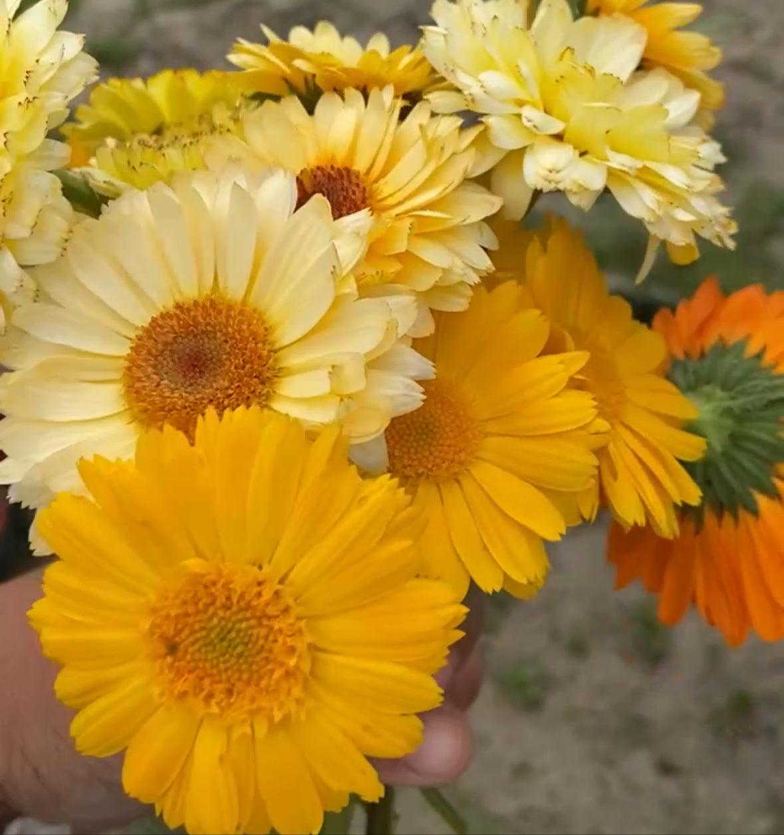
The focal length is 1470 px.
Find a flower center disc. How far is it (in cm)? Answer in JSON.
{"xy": [228, 642], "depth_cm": 25.1}
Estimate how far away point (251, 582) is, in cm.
24.5
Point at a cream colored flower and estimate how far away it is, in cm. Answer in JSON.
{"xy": [386, 186], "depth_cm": 26.1}
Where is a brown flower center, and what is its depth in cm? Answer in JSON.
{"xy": [198, 363], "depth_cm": 25.3}
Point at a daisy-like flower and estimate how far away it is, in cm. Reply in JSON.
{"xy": [491, 444], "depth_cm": 27.5}
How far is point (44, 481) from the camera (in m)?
0.244
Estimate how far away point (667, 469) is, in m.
0.278
